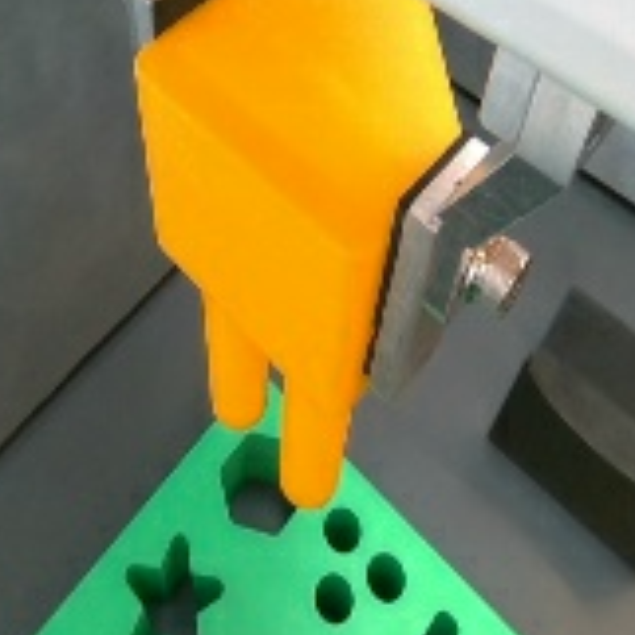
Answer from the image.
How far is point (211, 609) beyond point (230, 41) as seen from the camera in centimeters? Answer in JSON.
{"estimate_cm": 18.7}

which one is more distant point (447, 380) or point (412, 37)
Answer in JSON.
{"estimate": "point (447, 380)"}

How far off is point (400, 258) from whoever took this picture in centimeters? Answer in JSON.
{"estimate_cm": 12.3}

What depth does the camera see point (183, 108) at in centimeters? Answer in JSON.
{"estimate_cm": 13.1}

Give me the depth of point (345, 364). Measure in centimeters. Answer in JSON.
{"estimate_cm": 13.6}

